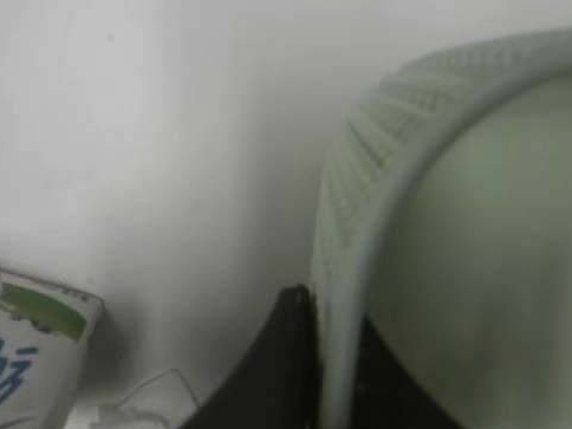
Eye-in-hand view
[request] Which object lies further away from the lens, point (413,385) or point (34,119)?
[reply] Point (34,119).
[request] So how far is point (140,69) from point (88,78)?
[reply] 1.6 cm.
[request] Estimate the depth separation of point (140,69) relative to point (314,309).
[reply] 7.7 cm.
